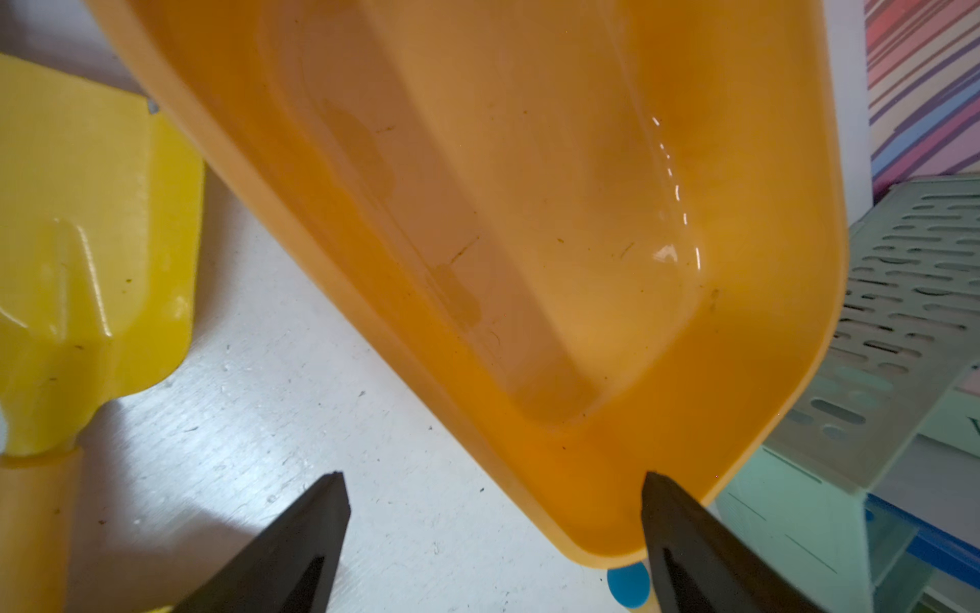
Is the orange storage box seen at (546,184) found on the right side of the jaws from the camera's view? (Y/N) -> Y
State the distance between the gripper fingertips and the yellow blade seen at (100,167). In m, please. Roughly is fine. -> I'd put it at 0.14 meters.
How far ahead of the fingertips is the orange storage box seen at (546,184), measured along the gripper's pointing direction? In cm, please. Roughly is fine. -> 10 centimeters or so.
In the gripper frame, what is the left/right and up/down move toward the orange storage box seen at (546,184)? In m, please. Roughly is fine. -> It's 0.02 meters right and 0.06 meters up in the gripper's frame.
